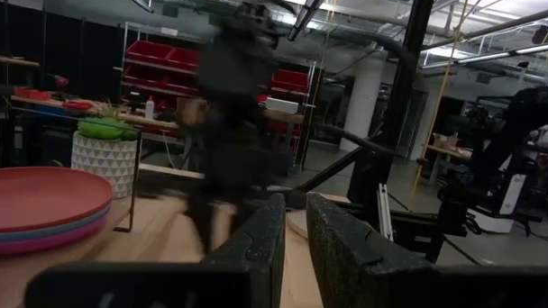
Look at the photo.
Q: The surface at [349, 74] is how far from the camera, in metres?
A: 5.004 m
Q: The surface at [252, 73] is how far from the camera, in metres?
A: 0.245 m
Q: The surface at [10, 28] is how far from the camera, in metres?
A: 3.390 m
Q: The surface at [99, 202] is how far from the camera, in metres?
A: 0.451 m
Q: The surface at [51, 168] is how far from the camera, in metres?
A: 0.487 m
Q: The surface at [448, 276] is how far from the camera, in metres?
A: 0.035 m
